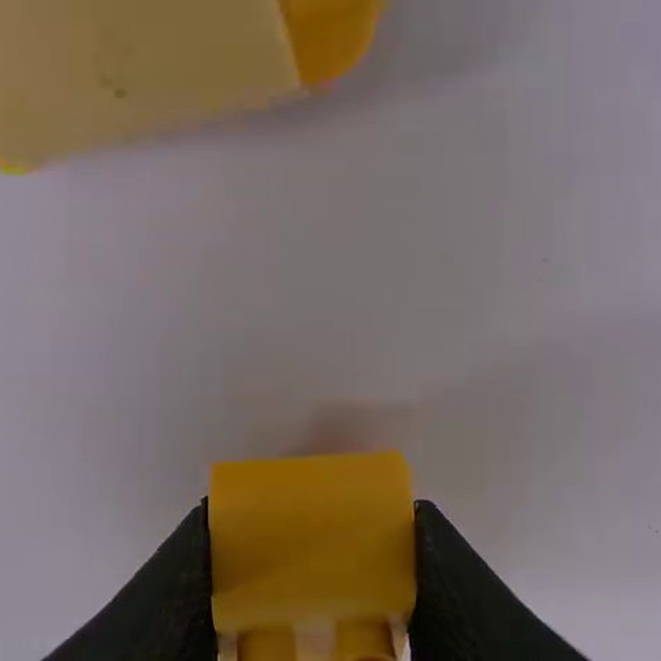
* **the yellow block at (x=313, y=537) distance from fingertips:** 1.3 centimetres
